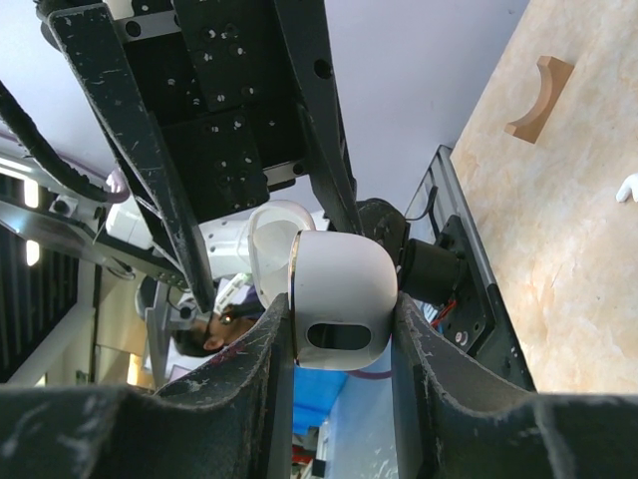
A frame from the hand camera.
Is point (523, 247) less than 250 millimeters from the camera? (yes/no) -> no
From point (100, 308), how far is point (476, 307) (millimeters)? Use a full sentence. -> The distance separating point (100, 308) and point (476, 307) is roughly 4444 millimeters.
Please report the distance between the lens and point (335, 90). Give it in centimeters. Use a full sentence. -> From the lens, point (335, 90) is about 18.0 centimeters away.
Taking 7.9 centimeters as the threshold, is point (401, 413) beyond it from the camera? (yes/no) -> yes
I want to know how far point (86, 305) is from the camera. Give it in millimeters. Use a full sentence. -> The depth of point (86, 305) is 4159 millimeters.
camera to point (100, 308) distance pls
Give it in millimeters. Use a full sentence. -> Point (100, 308) has a depth from the camera of 4221 millimeters.
